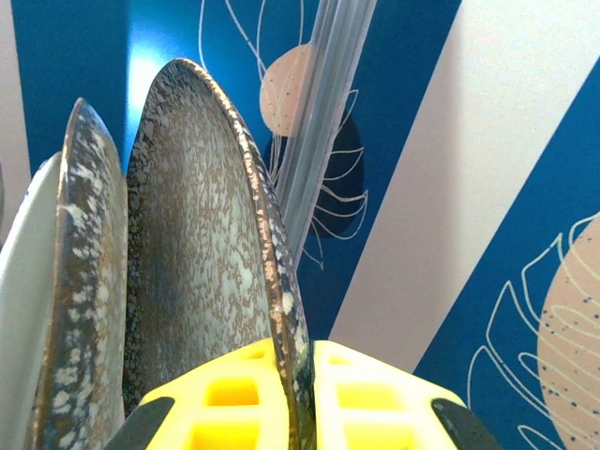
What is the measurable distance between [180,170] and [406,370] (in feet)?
0.869

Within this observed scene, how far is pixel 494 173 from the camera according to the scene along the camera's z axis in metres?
0.257

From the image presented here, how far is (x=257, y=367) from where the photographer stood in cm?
7.4

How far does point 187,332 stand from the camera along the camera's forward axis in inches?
7.52

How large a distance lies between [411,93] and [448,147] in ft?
0.211

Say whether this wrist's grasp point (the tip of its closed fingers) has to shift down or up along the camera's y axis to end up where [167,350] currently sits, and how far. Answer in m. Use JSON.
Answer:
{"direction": "down", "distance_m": 0.038}

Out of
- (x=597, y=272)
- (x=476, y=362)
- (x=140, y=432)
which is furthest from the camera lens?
(x=476, y=362)

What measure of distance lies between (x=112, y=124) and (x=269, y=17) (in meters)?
0.181

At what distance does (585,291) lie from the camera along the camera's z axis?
211 millimetres

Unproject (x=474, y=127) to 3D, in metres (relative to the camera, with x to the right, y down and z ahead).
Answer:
(0.129, -0.072, 0.268)

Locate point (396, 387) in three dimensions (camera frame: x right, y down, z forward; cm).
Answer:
(1.8, 3.0, 6.7)

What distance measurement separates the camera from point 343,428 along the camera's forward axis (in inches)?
2.20

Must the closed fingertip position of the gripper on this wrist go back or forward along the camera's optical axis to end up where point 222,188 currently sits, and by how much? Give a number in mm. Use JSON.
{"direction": "forward", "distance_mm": 70}

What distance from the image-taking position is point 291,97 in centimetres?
40.5

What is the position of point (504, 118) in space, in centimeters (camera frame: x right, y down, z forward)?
(14.1, -7.3, 24.9)

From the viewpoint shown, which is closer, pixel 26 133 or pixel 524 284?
pixel 524 284

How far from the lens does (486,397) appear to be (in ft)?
0.869

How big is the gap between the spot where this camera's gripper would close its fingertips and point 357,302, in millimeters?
306

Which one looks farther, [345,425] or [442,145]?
[442,145]

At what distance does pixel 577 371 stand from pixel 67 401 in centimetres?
25.8

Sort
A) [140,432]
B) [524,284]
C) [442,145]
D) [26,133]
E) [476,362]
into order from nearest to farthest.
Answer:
1. [140,432]
2. [524,284]
3. [476,362]
4. [442,145]
5. [26,133]

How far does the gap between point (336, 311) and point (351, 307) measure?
0.029m

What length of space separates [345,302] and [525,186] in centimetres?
22.4

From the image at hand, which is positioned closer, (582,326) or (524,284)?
(582,326)

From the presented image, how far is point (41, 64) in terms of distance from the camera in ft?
0.975

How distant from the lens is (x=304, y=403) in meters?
0.073

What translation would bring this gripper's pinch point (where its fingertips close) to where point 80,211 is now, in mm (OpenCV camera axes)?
(-68, -38, 17)
